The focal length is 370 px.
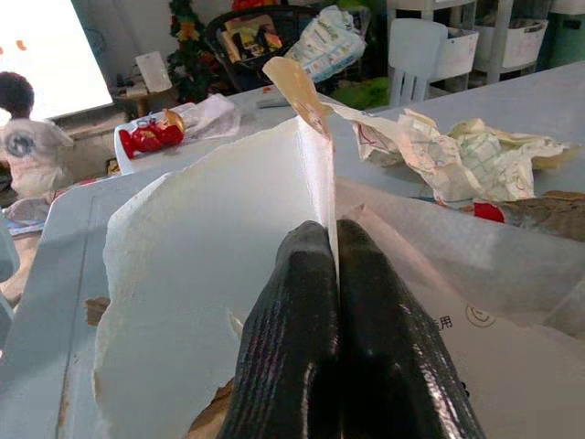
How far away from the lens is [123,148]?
106.4 centimetres

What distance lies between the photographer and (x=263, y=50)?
5.282ft

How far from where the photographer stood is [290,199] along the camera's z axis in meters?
0.123

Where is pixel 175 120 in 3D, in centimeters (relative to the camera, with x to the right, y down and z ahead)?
(-32.6, -26.1, 102.7)

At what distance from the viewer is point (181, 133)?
103.2 cm

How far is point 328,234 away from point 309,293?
22 mm

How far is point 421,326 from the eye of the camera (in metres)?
0.062

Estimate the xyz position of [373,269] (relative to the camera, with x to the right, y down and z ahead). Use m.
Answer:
(0.015, 0.010, 0.068)

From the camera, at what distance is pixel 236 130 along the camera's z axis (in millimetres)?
1055

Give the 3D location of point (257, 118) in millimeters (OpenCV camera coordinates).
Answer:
(-104, -283, 1092)

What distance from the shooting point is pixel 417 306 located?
0.065 meters

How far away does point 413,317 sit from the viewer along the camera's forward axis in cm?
6.2

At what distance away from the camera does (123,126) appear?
1171 millimetres
